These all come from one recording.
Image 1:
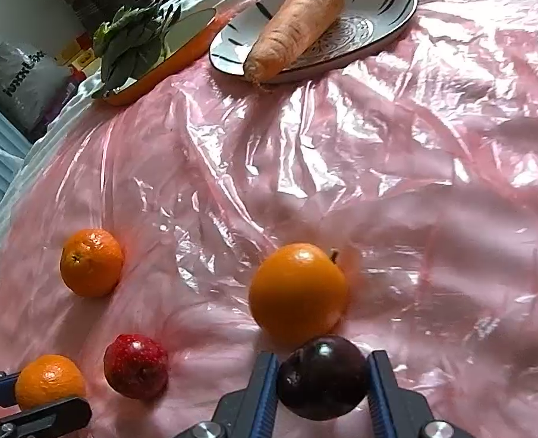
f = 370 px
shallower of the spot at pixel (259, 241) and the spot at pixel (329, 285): the spot at pixel (329, 285)
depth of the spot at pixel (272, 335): 14.9 cm
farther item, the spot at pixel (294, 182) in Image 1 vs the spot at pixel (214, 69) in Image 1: the spot at pixel (214, 69) in Image 1
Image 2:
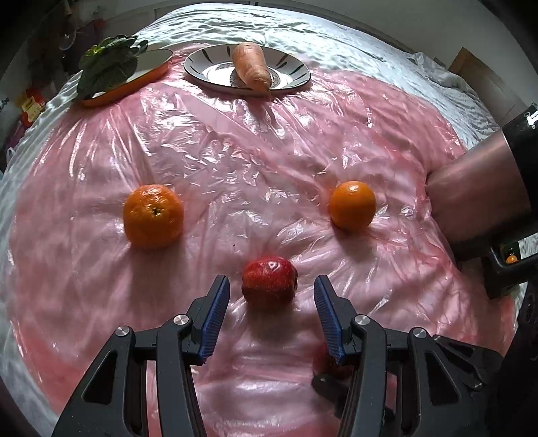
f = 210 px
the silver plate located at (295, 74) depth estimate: 26.2 cm
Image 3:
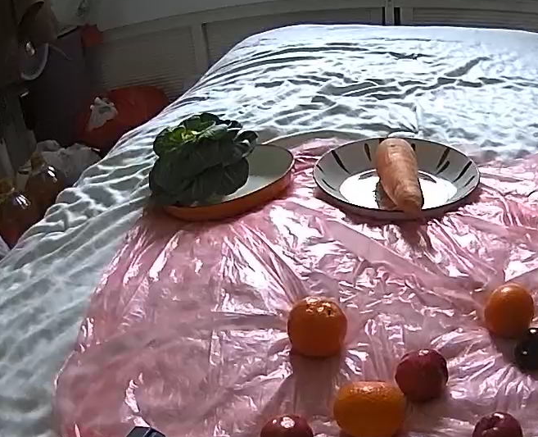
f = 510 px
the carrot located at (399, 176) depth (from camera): 51.0 cm
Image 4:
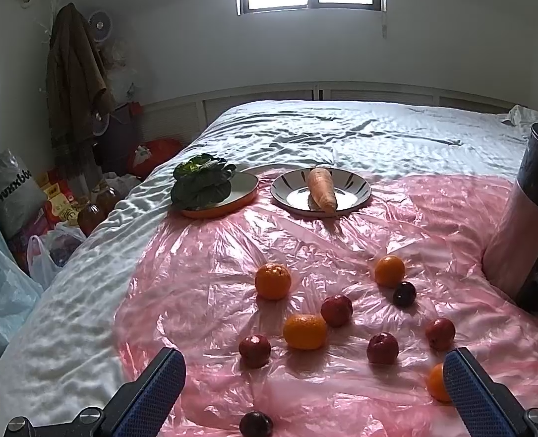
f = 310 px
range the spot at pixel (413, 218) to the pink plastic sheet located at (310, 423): 36.9 cm
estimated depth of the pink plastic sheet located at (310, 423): 20.8 cm
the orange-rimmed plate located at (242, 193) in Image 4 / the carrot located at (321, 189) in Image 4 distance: 15.7 cm
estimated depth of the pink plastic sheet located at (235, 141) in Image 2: 16.9 cm
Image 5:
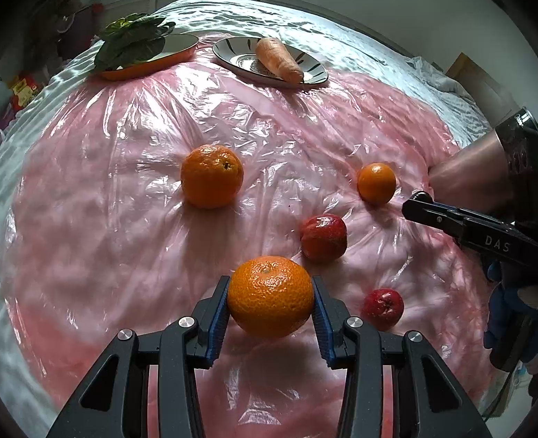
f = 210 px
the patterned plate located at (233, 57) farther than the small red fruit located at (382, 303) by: 14.7 cm
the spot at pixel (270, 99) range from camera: 21.0 cm
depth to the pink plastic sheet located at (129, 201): 12.4 cm
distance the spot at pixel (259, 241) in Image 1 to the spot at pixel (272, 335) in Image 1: 5.1 cm
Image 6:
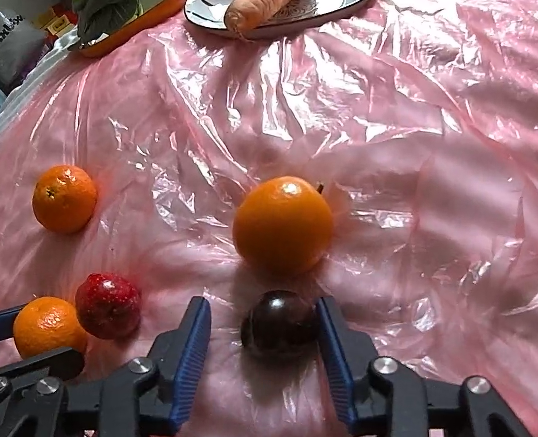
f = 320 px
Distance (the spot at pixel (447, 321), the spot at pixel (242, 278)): 8.7 cm
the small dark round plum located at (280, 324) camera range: 10.5 cm
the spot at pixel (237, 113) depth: 17.7 cm
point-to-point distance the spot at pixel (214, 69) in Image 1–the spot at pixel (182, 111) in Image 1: 6.5 cm
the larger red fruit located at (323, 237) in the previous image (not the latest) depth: 13.6 cm
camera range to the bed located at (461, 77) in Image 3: 92.0 cm
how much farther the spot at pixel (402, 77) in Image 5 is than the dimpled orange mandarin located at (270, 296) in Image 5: 44.2 cm
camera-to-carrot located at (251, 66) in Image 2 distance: 18.7 cm
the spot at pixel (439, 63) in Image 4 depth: 163.5 cm
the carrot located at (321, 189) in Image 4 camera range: 52.3 cm
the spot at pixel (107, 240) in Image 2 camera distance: 11.7 cm
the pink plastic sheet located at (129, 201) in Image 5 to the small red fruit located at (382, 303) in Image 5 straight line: 18.9 cm
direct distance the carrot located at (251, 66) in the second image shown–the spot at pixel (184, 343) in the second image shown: 26.3 cm
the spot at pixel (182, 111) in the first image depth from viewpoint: 27.9 cm
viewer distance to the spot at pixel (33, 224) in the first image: 30.8 cm
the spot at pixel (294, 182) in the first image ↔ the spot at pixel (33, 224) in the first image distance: 27.4 cm
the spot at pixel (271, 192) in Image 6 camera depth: 12.2 cm
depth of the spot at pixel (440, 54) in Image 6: 15.8 cm
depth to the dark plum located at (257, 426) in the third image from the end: 20.6 cm
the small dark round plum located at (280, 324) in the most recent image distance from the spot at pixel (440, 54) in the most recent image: 17.8 cm
